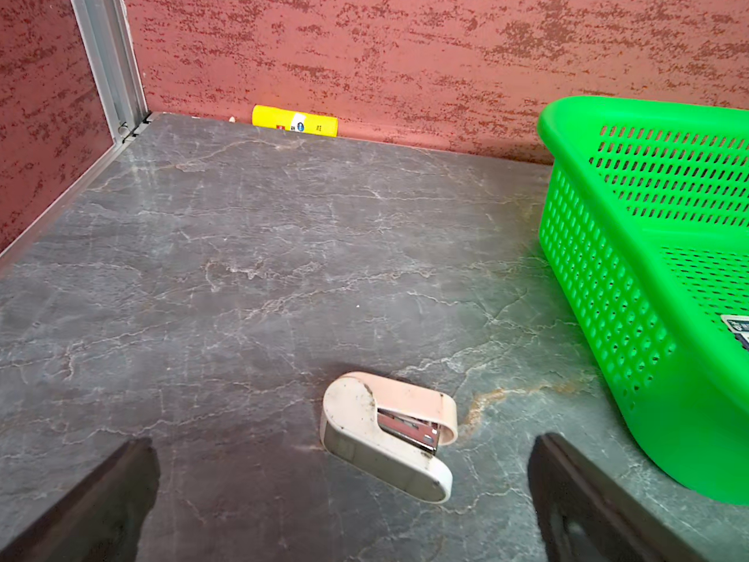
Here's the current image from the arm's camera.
The remaining forward travel before the fingers are even with the stapler at (387, 420) is 0.066 m.
Along the tool axis, the green basket at (710, 213) sits beyond the tool tip by 0.239 m.
The left/right gap between the gripper fingers and the stapler at (387, 420) measures 0.022 m right.
